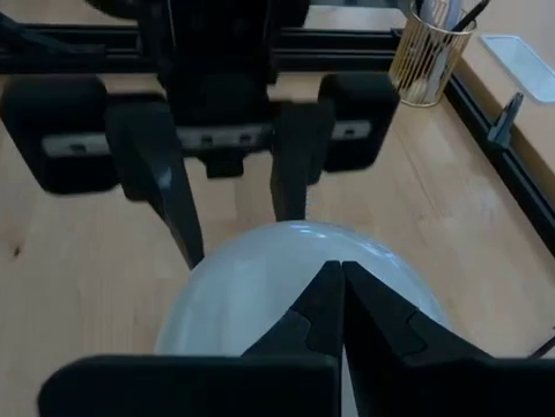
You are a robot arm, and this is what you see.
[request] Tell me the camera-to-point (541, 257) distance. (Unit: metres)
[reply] 0.35 m
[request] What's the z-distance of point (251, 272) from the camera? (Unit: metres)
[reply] 0.12 m
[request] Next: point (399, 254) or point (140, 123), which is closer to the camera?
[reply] point (140, 123)
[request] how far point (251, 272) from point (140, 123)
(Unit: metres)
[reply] 0.09 m
